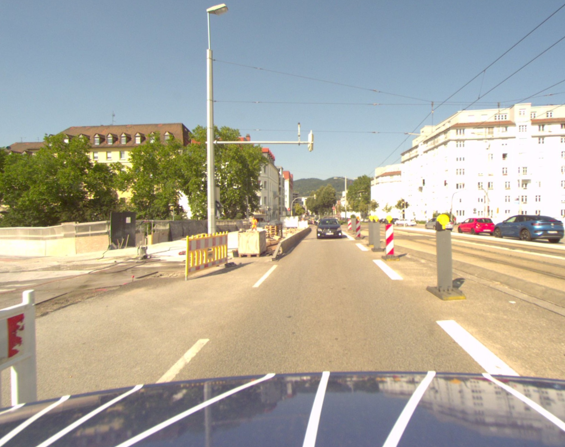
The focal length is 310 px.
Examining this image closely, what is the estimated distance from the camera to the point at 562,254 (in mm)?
10088

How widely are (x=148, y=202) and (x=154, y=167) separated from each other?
577 cm

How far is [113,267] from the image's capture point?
41.8 ft

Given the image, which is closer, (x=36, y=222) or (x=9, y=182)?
(x=36, y=222)

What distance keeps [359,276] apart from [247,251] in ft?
17.4

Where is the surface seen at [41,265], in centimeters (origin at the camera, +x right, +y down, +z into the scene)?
(-971, 173, 1455)

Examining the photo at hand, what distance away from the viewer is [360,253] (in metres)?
12.9

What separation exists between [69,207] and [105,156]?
24299 millimetres

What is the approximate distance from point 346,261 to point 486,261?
4.49 m

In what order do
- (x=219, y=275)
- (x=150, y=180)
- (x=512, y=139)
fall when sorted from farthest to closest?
(x=512, y=139) → (x=150, y=180) → (x=219, y=275)

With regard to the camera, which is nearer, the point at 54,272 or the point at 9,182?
the point at 54,272

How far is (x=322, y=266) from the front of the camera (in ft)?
32.7

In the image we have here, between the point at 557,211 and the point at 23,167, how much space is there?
9117 centimetres

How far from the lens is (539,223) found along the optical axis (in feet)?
48.8

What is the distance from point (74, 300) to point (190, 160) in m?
40.7

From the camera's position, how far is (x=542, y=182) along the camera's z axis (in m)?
53.6

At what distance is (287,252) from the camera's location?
14217mm

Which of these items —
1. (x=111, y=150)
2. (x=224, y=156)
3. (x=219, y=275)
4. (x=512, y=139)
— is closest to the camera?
(x=219, y=275)

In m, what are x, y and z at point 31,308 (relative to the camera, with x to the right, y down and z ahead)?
(-5.18, 1.78, 7.50)

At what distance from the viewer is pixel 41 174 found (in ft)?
166

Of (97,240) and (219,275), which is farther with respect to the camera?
(97,240)

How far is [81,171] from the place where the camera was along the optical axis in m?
59.4

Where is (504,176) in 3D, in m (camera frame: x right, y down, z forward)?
(44.26, -9.30, 55.69)
